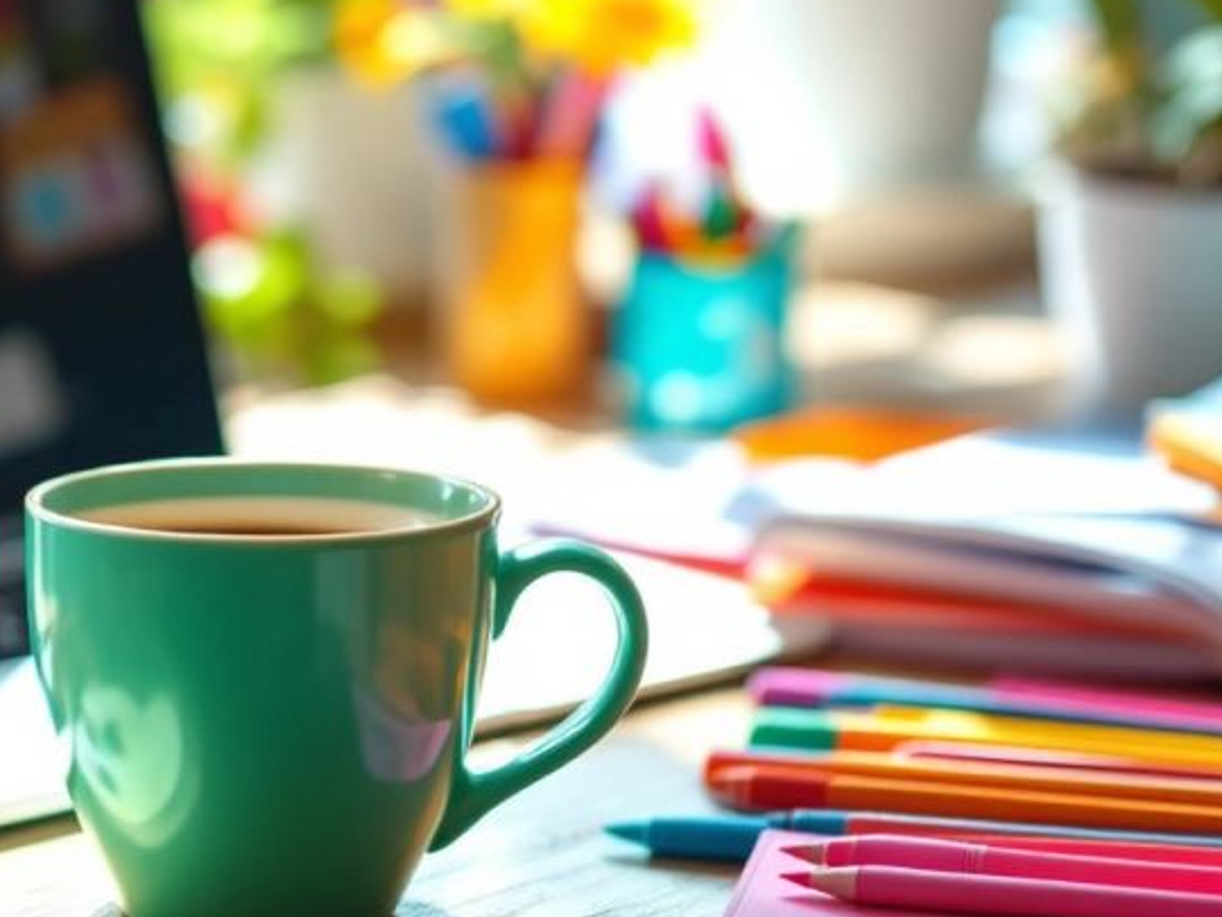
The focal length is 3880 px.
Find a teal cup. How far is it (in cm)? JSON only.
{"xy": [281, 682], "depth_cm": 75.5}
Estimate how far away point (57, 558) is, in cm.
76.9
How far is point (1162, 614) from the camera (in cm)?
97.7
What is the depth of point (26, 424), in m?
1.134
